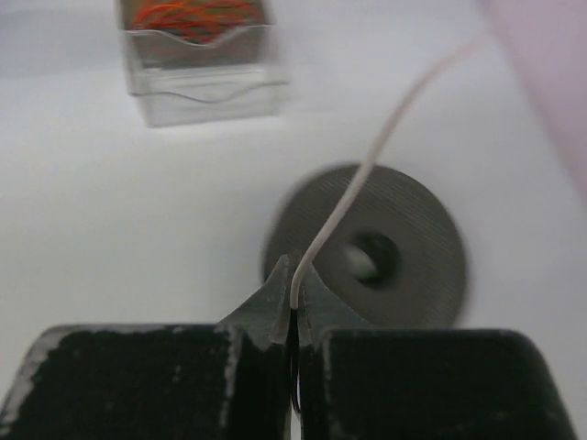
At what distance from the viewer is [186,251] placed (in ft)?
1.214

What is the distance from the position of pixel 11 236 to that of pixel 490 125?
1.961ft

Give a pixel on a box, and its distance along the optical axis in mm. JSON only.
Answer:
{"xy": [197, 77], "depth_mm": 437}

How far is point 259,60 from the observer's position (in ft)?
1.491

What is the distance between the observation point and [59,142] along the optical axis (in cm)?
38.2

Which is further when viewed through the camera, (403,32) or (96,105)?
(403,32)

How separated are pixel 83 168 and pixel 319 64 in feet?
1.050

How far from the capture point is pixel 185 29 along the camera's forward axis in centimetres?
39.9

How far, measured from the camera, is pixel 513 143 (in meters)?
0.508

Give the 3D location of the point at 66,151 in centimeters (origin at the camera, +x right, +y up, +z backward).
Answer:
(-24.7, 7.6, -38.0)

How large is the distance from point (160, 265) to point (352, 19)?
17.26 inches

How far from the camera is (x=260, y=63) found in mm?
460

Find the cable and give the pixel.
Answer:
[367, 165]

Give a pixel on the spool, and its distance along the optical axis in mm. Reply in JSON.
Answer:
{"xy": [418, 247], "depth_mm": 350}

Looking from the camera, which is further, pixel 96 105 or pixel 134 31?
pixel 96 105

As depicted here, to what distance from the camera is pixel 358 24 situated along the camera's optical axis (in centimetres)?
52.3

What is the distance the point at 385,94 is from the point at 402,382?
1.668 feet

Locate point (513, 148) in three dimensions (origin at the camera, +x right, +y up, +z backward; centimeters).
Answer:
(30.6, 10.4, -50.4)

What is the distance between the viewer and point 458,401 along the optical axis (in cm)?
3.0

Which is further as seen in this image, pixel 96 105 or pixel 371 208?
pixel 96 105
